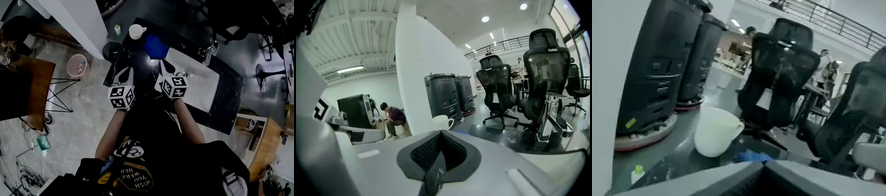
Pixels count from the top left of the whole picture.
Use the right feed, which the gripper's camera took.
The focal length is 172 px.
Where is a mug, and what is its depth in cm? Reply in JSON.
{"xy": [716, 131], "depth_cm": 30.6}
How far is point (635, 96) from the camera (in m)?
0.795
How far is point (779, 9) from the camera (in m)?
5.821
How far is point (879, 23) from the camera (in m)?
5.701
